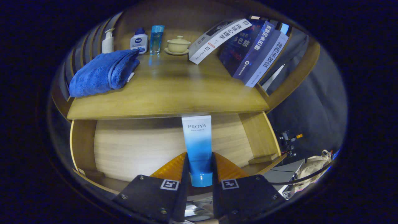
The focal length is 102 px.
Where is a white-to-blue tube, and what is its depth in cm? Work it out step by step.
Location: (198, 146)
Edges: (186, 151), (211, 151)
Span in pixels = 211 - 186 = 25 px
Actual span: about 3.5 cm
Depth = focal length * actual span / span in pixels = 102 * 3.5 / 25 = 14.3 cm
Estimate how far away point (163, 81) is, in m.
0.19
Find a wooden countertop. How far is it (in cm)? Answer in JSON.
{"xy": [174, 93], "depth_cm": 18.1}
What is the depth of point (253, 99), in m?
0.24
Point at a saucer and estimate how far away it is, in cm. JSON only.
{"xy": [176, 53], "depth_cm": 26.7}
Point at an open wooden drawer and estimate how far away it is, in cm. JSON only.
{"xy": [134, 146], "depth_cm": 19.2}
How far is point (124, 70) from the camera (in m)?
0.13
